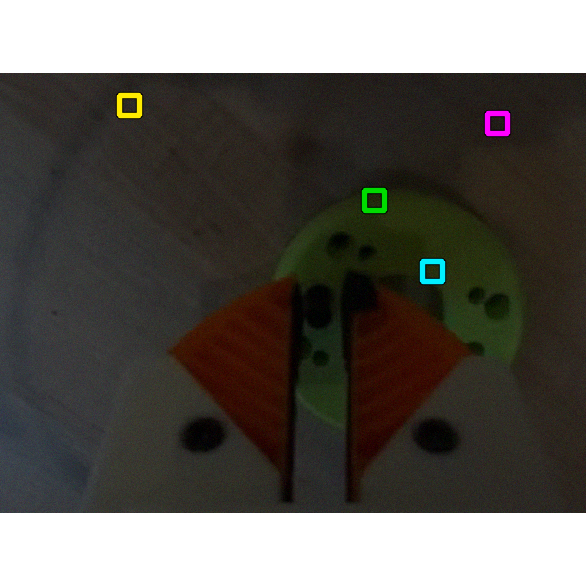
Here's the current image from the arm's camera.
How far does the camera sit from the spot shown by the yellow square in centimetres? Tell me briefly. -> Depth: 20.8 centimeters.
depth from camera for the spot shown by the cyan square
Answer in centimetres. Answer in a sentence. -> The spot shown by the cyan square sits about 20.9 centimeters away.
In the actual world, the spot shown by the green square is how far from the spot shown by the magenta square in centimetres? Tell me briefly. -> About 5.3 centimeters.
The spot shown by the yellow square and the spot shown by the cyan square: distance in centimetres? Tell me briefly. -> Estimated: 11.9 centimeters.
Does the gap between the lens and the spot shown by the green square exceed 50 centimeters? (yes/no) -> No
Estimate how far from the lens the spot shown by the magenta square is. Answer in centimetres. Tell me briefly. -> 21.2 centimeters.
